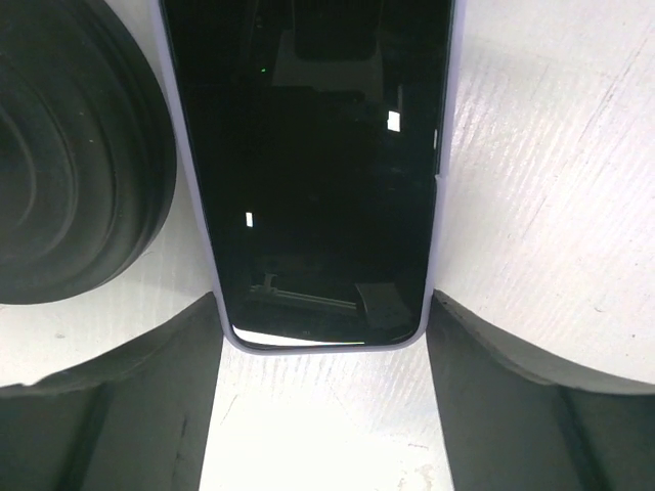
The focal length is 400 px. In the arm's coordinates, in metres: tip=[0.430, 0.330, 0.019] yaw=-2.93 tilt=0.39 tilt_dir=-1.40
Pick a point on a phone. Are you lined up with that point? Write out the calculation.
Phone: at (312, 107)
Spot straight below the gripper: (325, 298)
Error right in the picture ≈ -0.003 m
Error up in the picture ≈ 0.069 m
Picture right, in the arm's axes = (cos(yaw), sin(yaw)) = (cos(-2.93), sin(-2.93)) = (-0.978, -0.210)
Picture up, in the arm's axes = (-sin(yaw), cos(yaw)) = (0.210, -0.978)
Move = error right × picture right + error up × picture up = -0.003 × (-0.978, -0.210) + 0.069 × (0.210, -0.978) = (0.017, -0.067) m
Target = tip + move = (0.430, 0.330) + (0.017, -0.067) = (0.447, 0.263) m
Length of the move = √(0.017² + (-0.067)²) = 0.069 m
Lined up (within 0.02 m)? 0.069 ≥ 0.02, so no
